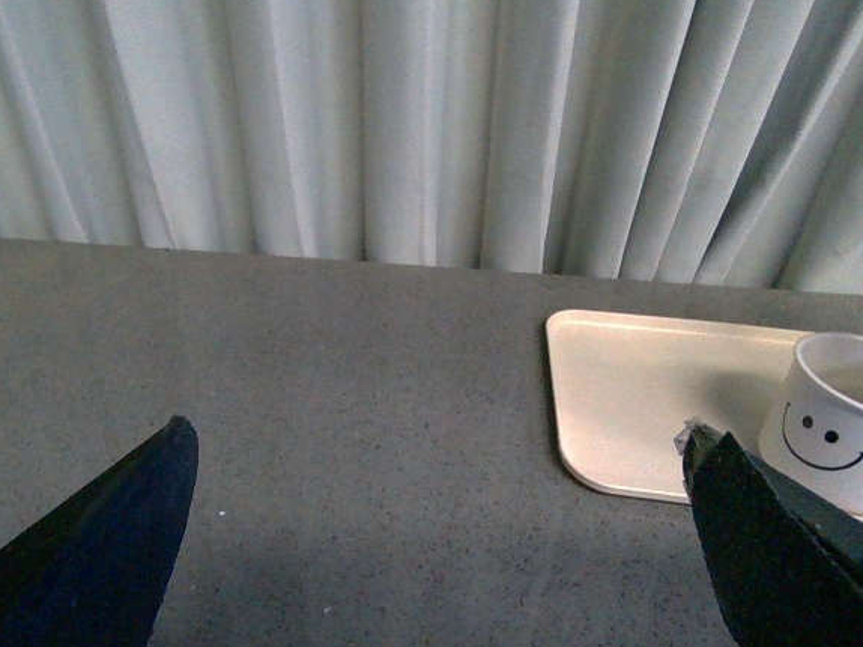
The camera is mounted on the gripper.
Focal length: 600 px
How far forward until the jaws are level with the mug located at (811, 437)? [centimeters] 20
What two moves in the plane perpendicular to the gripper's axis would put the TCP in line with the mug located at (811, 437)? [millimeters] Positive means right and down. (259, 182)
